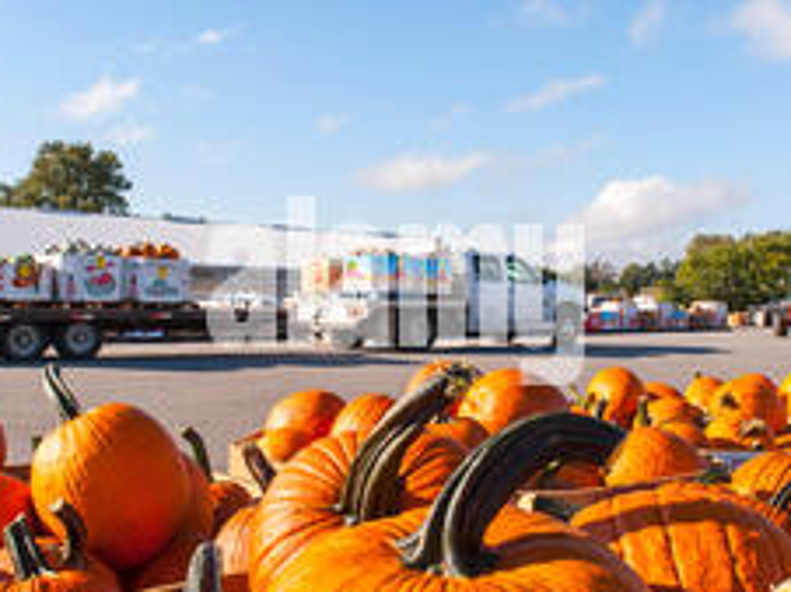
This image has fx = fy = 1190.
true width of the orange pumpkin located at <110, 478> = 0.23 meters
